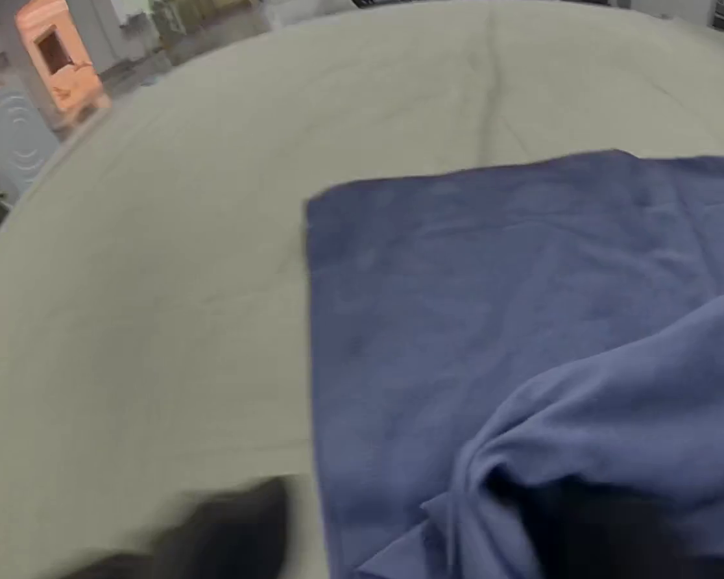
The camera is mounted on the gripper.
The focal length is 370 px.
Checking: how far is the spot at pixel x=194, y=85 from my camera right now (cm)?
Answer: roughly 53.2 centimeters
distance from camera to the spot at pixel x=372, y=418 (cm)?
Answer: roughly 13.0 centimeters
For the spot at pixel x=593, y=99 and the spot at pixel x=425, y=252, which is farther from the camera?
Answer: the spot at pixel x=593, y=99
